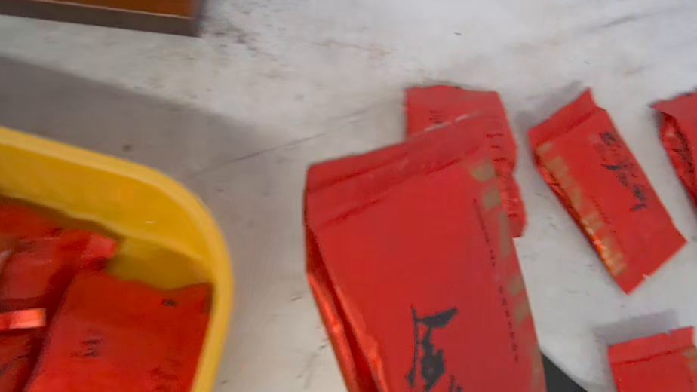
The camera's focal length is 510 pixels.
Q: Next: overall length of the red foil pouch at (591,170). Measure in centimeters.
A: 10.3 cm
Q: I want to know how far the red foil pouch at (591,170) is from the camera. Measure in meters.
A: 0.296 m
